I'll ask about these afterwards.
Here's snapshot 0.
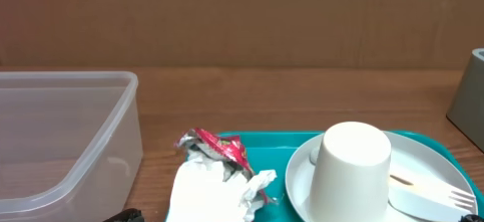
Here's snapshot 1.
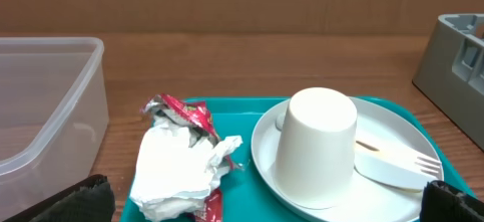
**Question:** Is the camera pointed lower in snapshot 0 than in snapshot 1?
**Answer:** no

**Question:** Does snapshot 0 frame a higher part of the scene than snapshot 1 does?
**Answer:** yes

